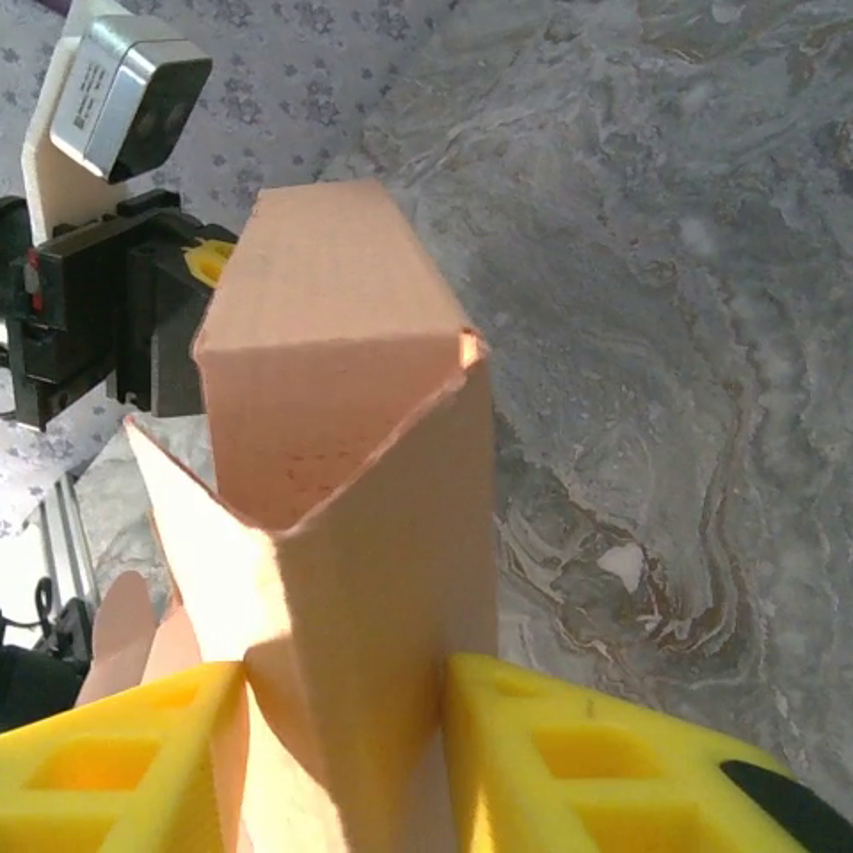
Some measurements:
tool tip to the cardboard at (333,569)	3.4 cm
